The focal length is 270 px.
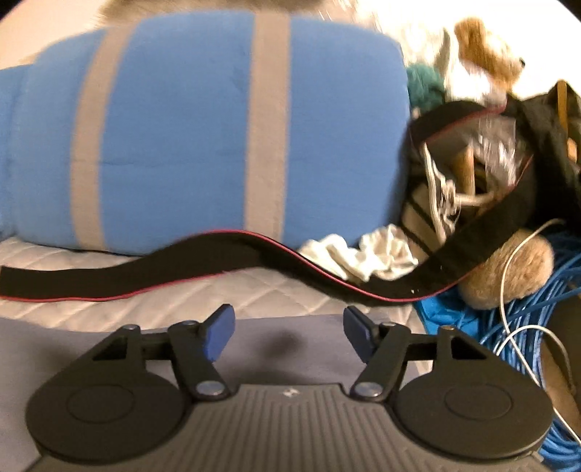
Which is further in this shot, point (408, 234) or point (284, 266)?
point (408, 234)

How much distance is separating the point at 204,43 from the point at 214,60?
0.105 feet

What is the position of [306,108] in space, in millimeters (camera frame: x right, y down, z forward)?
(19, -150, 267)

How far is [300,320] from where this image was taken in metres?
0.233

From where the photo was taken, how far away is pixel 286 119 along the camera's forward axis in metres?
0.266

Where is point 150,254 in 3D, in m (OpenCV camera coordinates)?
(-0.145, 0.008, 0.257)

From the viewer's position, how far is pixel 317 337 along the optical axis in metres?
0.219

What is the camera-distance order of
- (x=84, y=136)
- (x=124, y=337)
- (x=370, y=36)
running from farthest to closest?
(x=370, y=36)
(x=84, y=136)
(x=124, y=337)

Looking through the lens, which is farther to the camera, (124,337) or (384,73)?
(384,73)

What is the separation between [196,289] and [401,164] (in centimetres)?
27.1

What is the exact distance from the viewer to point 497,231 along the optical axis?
22.4 cm

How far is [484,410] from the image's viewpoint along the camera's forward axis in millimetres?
40

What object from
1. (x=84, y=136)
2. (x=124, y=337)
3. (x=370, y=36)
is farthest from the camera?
(x=370, y=36)

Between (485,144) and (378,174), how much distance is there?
0.145 m

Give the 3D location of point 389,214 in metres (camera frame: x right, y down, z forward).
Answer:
(0.124, -0.039, 0.316)

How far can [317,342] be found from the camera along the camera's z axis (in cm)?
21.5

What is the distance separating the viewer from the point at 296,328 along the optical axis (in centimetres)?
22.4

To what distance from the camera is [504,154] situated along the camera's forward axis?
0.228 meters

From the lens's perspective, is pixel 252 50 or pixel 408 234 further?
pixel 408 234

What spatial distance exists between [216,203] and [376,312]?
200mm

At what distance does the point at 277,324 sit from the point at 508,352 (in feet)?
0.750

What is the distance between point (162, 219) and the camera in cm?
27.2

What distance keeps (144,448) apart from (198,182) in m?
0.265
